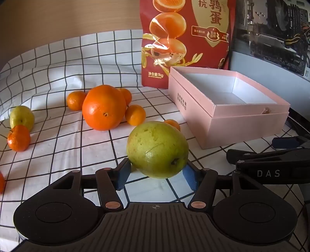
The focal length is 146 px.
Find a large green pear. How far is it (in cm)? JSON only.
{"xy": [157, 149], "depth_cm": 10.9}
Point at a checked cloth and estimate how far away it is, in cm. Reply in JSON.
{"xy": [58, 147], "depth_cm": 18.5}
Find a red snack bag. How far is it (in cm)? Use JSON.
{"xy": [184, 39], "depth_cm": 29.0}
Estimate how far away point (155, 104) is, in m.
0.295
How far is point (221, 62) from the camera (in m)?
0.332
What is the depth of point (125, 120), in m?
0.244
